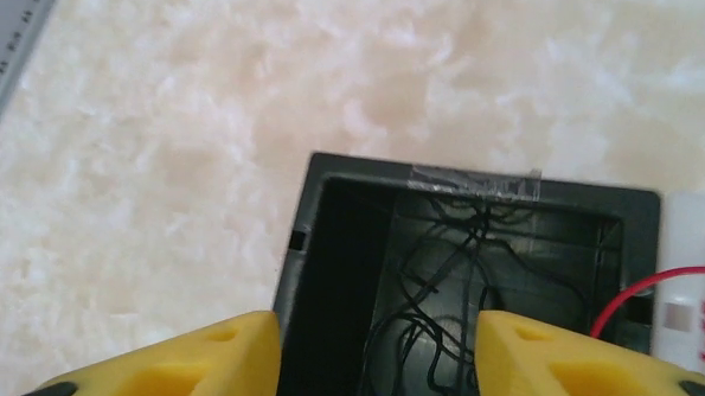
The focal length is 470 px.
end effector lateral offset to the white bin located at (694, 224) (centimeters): right 9.0
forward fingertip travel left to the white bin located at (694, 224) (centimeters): 4.0
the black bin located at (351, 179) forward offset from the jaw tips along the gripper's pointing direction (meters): 0.083
